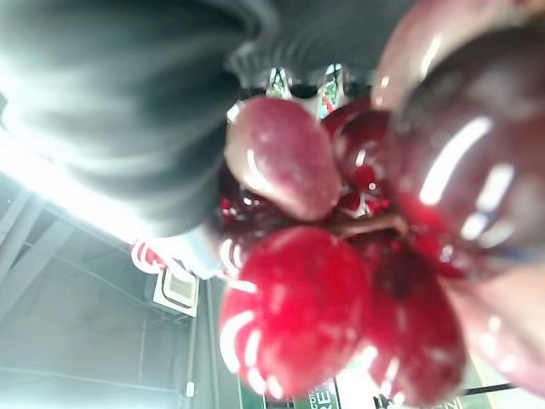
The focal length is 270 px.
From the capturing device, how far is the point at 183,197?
0.071m

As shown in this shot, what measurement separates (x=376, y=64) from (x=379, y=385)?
0.089 metres

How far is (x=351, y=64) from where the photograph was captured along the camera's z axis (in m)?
0.082

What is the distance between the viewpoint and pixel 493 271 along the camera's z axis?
0.060m

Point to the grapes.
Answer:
(332,281)

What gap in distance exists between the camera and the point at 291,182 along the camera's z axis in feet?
0.224

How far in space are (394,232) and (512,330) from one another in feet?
0.111

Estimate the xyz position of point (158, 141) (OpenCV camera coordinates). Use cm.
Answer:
(-2.2, -1.6, 5.8)

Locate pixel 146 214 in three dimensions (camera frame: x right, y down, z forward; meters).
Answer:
(-0.030, -0.001, 0.071)

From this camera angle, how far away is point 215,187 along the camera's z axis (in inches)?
3.05

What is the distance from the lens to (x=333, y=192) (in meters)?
0.071

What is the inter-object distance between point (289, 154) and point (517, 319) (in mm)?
65

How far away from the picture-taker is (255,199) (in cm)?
8.3

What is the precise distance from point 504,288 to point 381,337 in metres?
0.030

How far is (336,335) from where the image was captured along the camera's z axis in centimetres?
6.1
